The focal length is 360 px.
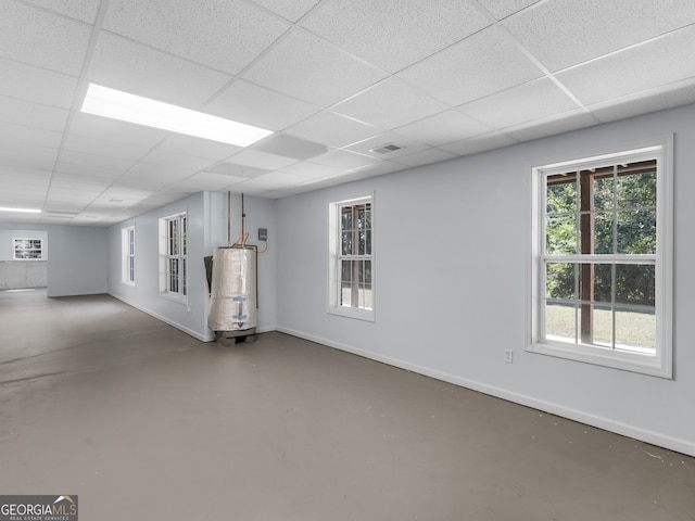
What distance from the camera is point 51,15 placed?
60.1 inches

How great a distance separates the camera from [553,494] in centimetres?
201

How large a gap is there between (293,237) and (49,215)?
6.72m

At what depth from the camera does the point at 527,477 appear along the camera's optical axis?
85.4 inches

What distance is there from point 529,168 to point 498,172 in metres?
0.28

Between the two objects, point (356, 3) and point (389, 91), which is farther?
point (389, 91)

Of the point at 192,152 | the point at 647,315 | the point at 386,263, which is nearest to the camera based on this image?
the point at 647,315

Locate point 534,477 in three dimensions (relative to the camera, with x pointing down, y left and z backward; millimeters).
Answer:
(1301, -1125, -2170)

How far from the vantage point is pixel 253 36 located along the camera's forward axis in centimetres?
168

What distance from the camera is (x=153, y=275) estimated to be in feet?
25.1

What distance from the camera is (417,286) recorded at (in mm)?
4066

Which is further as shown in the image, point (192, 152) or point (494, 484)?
point (192, 152)

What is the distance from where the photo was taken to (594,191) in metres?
3.00

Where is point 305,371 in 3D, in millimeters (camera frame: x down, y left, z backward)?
(1270, 477, -4121)

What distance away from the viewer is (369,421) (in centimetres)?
289

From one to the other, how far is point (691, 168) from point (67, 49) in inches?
147

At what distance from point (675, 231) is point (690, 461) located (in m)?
1.50

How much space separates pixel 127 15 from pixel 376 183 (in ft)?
10.8

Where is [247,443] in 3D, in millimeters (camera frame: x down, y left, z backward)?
(1288, 707, -2543)

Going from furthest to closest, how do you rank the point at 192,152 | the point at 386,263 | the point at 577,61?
1. the point at 386,263
2. the point at 192,152
3. the point at 577,61

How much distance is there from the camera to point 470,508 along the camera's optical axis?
188cm

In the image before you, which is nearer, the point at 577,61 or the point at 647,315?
the point at 577,61

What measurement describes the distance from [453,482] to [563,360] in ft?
5.00
